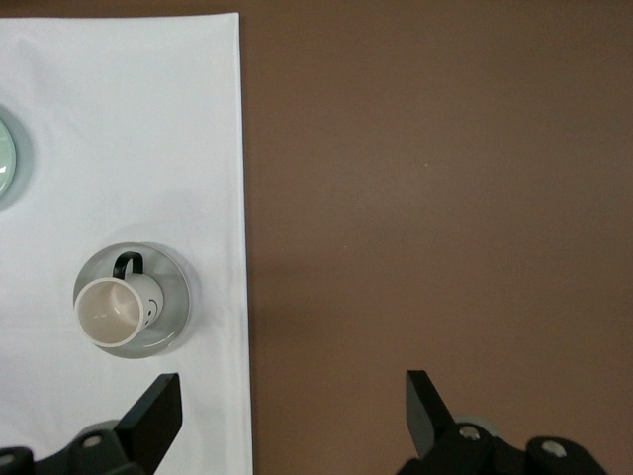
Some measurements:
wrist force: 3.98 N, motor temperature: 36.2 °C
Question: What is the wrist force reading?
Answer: The wrist force reads 3.98 N.

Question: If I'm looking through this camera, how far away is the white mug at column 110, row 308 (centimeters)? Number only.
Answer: 58.9

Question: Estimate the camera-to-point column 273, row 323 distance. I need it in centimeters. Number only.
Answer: 60.6

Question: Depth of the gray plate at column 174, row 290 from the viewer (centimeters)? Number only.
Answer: 60.1

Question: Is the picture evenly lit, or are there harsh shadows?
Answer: The lighting is fairly even, with only soft shadows.

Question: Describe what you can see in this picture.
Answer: A white mug with a black handle rests tilted on a grayish plate on a white cloth, with part of a pale green round dish at the left edge, a brown surface to the right and black gripper fingers at the bottom.

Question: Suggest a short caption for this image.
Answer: Mug on a plate below a robot gripper

